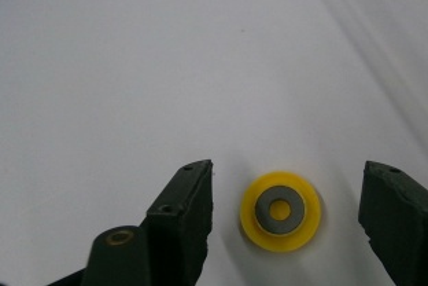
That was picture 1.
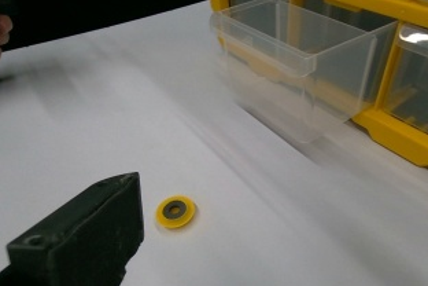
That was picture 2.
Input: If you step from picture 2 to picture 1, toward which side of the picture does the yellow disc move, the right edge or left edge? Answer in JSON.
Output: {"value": "right edge"}
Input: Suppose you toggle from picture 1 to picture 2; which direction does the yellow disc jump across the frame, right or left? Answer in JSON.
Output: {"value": "left"}
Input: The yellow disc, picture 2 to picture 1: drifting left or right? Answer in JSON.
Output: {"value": "right"}
